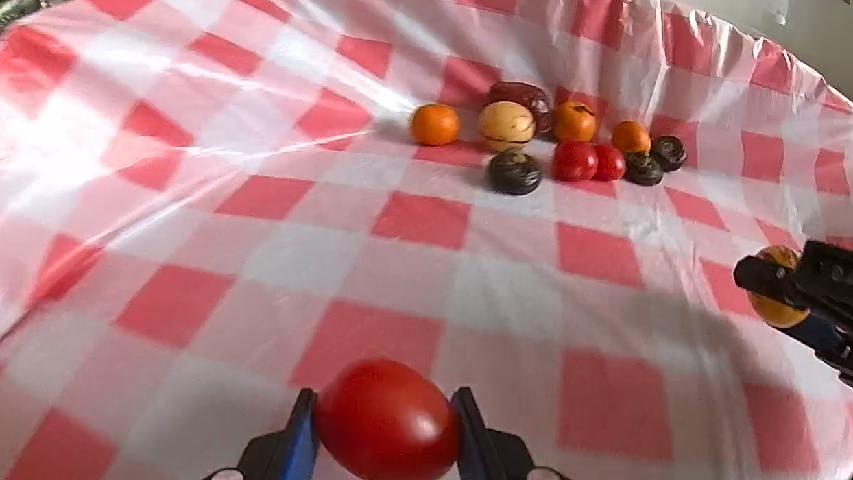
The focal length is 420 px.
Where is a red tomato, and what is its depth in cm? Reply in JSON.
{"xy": [383, 420], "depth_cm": 10.0}
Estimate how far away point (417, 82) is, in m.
0.39
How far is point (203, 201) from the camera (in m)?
0.28
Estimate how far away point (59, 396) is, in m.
0.16
